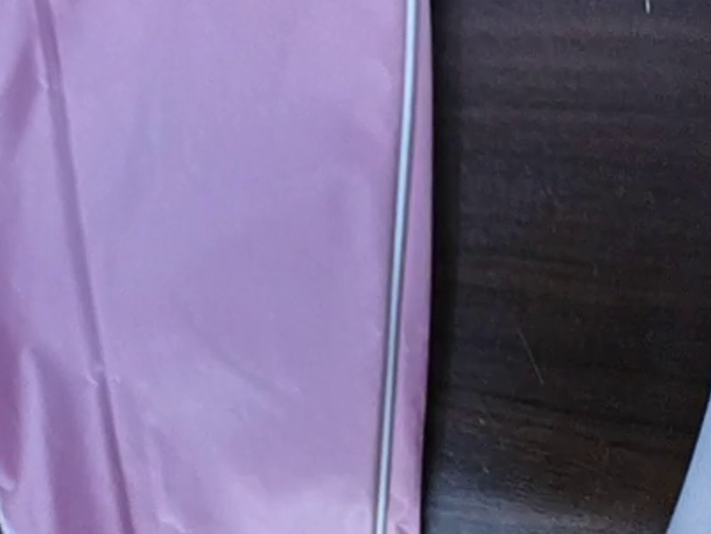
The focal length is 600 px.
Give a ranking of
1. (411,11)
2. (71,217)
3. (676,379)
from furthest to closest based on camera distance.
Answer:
(71,217) > (411,11) > (676,379)

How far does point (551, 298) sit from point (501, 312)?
0.044 feet

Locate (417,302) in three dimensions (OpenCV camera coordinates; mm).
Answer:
(16, 9, 154)

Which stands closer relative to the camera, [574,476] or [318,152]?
[574,476]

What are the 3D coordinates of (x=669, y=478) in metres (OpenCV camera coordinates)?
(0.080, 0.053, 0.131)

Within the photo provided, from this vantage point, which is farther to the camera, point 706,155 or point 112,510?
point 112,510

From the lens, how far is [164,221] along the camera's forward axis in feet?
0.573

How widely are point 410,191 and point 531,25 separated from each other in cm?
6.0

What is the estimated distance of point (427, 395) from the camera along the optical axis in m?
0.154

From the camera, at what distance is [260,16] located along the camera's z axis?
170mm

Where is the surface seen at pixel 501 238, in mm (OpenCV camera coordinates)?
(38, -7, 152)

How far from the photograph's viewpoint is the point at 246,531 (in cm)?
16.2

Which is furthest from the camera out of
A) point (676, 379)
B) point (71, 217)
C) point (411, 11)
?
point (71, 217)

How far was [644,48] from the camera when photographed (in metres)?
0.144

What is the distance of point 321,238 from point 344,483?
67 millimetres

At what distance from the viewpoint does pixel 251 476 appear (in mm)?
162

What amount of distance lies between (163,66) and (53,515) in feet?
0.507

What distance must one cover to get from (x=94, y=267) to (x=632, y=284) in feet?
0.522

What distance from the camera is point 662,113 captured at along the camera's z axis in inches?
5.55

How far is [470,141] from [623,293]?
5.7 cm

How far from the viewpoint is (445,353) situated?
6.07 inches

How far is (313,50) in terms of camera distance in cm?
16.5
